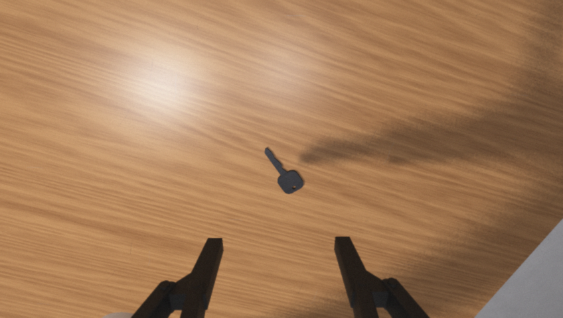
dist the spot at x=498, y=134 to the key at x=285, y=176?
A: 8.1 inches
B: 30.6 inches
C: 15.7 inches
A: 8.1 inches
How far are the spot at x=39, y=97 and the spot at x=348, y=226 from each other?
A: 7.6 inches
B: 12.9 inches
B: 12.9 inches
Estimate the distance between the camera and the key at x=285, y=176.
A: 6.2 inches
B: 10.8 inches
B: 10.8 inches
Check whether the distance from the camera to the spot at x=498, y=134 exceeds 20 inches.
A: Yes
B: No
B: No
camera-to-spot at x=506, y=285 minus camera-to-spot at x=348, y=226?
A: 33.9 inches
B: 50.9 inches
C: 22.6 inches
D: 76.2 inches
A: 33.9 inches
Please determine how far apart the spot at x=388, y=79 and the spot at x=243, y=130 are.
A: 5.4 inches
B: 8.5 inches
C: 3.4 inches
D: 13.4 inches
A: 5.4 inches
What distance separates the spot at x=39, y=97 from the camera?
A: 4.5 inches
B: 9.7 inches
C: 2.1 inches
B: 9.7 inches
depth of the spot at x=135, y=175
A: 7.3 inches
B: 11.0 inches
B: 11.0 inches
